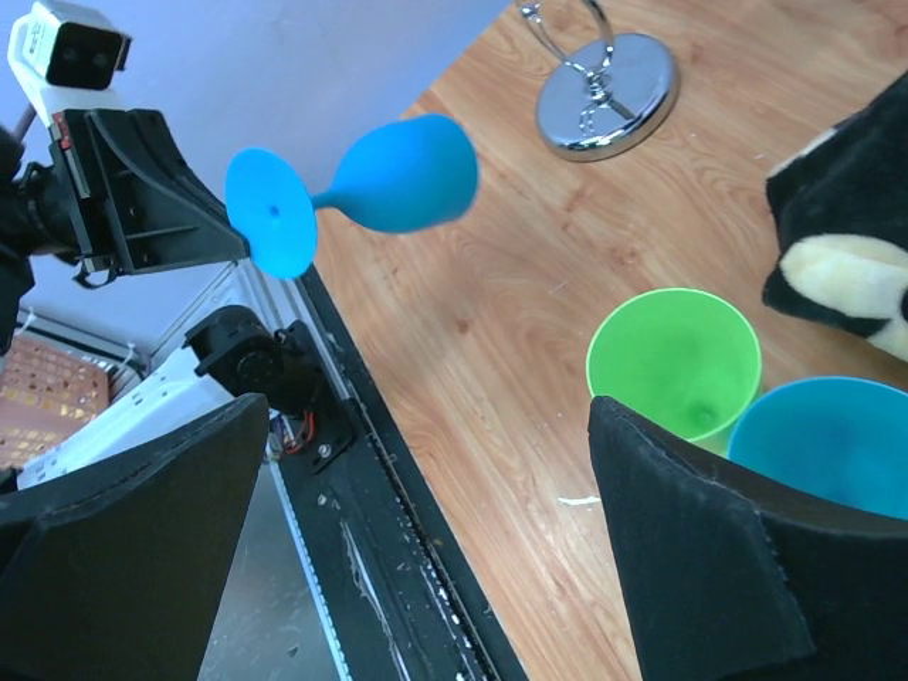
Q: If the image were mistakenly rotated a full 360 degrees, which side of centre would the green cup located at <676, 353> land on, left or right?
A. right B. left
A: A
Q: Which way should the gripper drift, right or left, to bump into the blue cup located at <827, 436>?
A. left B. right
A: B
Q: Tallying items from right to left across the image, does the blue cup located at <827, 436> get tallied before the green cup located at <676, 353>?
A. yes B. no
A: A
